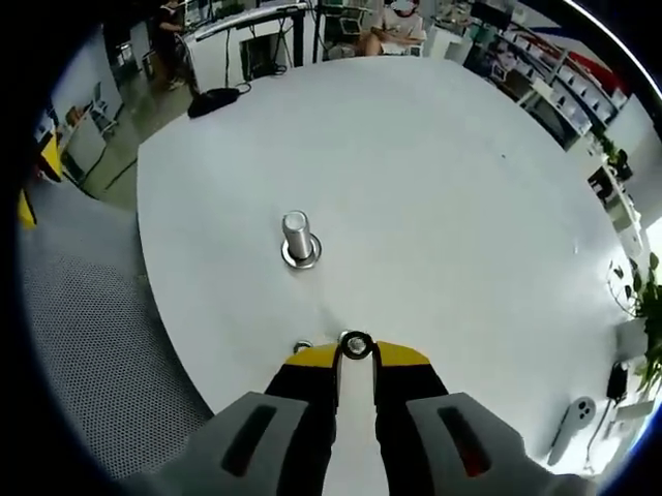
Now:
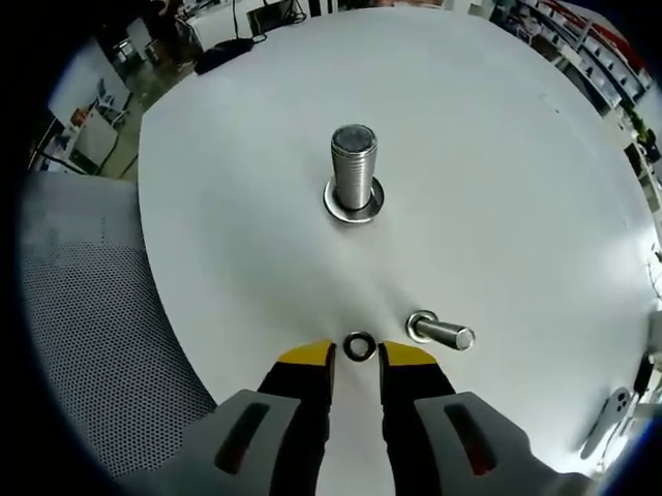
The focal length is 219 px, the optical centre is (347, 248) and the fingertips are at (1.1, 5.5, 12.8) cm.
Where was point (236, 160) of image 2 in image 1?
[220, 210]
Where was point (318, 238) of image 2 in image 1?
[277, 278]
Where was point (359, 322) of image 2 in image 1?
[308, 340]
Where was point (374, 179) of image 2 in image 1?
[316, 237]
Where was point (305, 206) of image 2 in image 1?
[269, 252]
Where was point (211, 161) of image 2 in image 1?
[201, 207]
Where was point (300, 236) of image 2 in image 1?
[265, 275]
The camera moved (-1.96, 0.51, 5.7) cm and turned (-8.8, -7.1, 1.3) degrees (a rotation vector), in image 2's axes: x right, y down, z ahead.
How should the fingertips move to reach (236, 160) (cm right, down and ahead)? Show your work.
Same point in image 1: (220, 210)
Lens distortion: too large to triangulate
Depth by eye ≈ 16.2 cm
Right of the camera ≈ -9.6 cm
Down from the camera ≈ -7.6 cm
From the fingertips = (right, down, depth) - fingertips = (-9.6, -7.6, 16.2) - (1.1, 5.5, 12.8) = (-10.7, -13.1, 3.4) cm
Between the fingers? no
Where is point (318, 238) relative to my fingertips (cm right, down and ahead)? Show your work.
Same point in image 1: (277, 278)
Lens distortion: too large to triangulate
Depth by eye ≈ 14.3 cm
Right of the camera = (x - centre x) * depth / focal length = (318 - 347) * 14.3 / 219 = -1.9 cm
Down from the camera = (y - centre y) * depth / focal length = (238 - 248) * 14.3 / 219 = -0.7 cm
From the fingertips = (right, down, depth) - fingertips = (-1.9, -0.7, 14.3) - (1.1, 5.5, 12.8) = (-3.0, -6.2, 1.5) cm
Between the fingers? no
